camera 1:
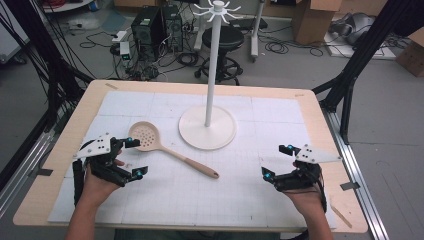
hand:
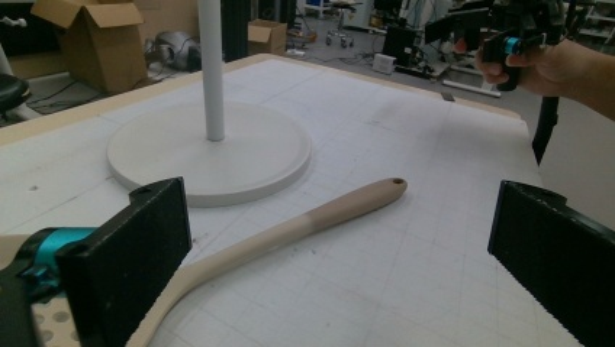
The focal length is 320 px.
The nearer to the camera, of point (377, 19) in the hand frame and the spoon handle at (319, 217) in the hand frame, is the spoon handle at (319, 217) in the hand frame.
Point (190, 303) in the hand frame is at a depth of 7.3 inches.
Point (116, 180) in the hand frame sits 10.9 inches from the camera.
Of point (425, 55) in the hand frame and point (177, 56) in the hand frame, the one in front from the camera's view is point (177, 56) in the hand frame.
